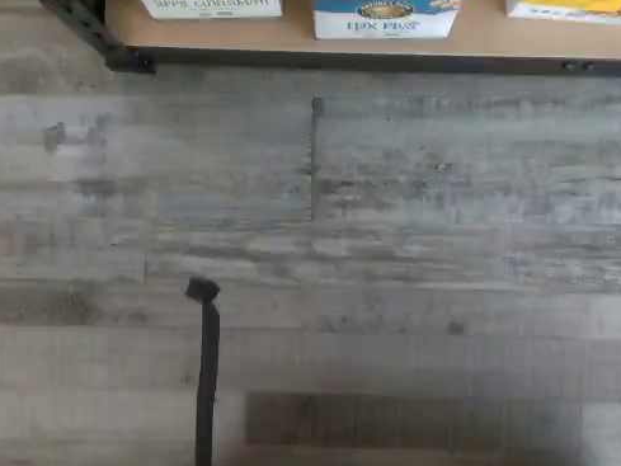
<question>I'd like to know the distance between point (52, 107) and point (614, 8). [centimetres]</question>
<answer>Approximately 57.2 centimetres.</answer>
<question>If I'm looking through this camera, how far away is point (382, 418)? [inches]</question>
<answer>Approximately 31.8 inches.</answer>
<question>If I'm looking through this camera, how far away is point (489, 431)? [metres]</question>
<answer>Approximately 0.802 metres.</answer>
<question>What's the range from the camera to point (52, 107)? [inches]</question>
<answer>Approximately 33.0 inches.</answer>
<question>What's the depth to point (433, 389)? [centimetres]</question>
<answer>Approximately 80.6 centimetres.</answer>
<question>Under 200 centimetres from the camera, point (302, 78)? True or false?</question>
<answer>True.</answer>
